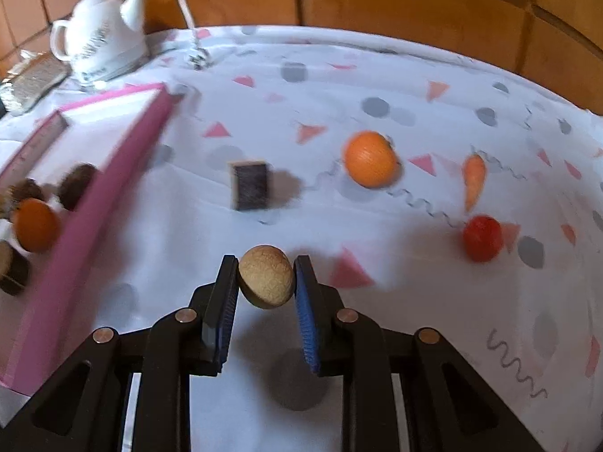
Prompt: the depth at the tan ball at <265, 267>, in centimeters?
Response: about 10.6 cm

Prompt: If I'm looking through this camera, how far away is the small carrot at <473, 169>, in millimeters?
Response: about 172 mm

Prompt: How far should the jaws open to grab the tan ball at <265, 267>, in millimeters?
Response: about 22 mm

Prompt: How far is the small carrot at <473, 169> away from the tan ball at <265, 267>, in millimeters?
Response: about 184 mm

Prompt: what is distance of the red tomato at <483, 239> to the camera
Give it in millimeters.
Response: about 124 mm

